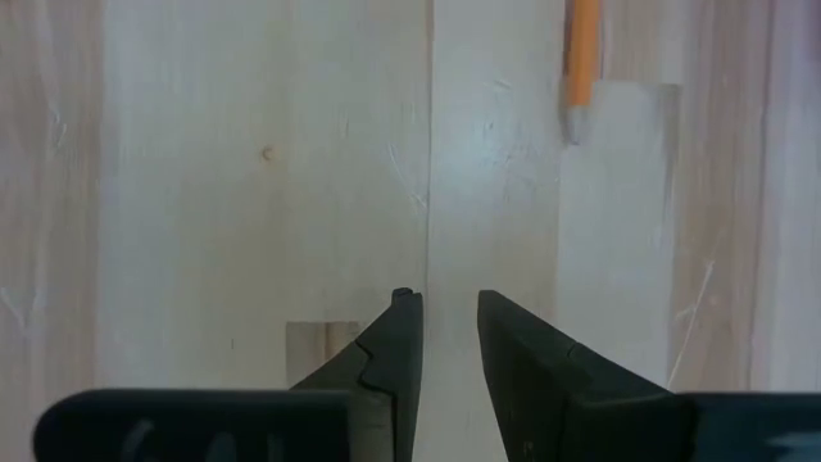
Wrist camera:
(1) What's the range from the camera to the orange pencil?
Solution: 13.5cm
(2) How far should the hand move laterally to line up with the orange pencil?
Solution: 4.5cm to the right
